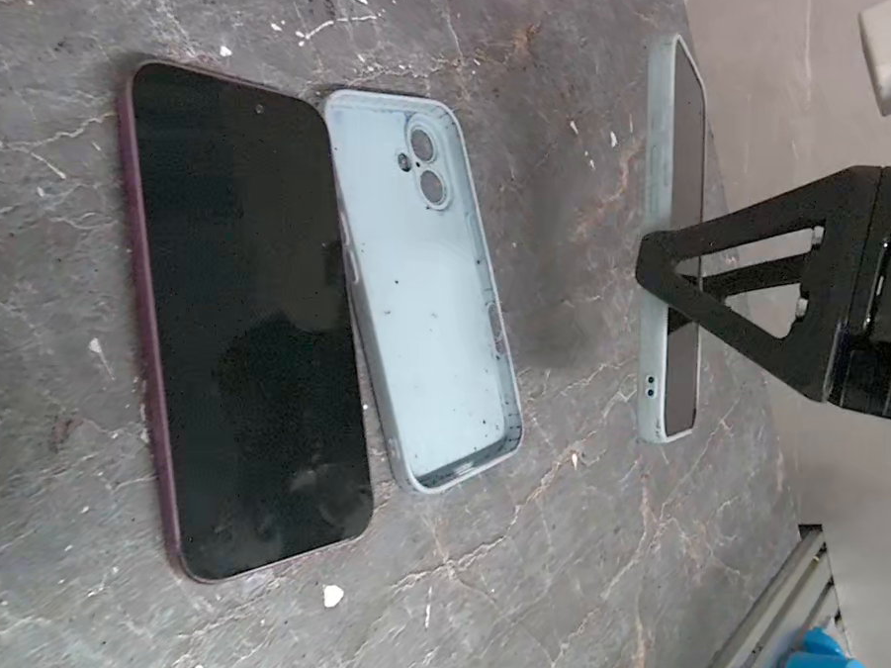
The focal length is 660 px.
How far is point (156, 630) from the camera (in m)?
0.18
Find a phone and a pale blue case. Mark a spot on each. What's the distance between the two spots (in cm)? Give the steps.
Phone: at (256, 409), depth ≈ 21.0 cm
Pale blue case: at (427, 314), depth ≈ 28.0 cm
Gap in the image plane ≈ 5.9 cm
Depth gap = 28.0 − 21.0 = 7.0 cm
Total distance = √(gap in the image plane² + depth gap²) = √(5.9² + 7.0²) = 9.2 cm
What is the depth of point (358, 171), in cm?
26.3
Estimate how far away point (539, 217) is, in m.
0.36
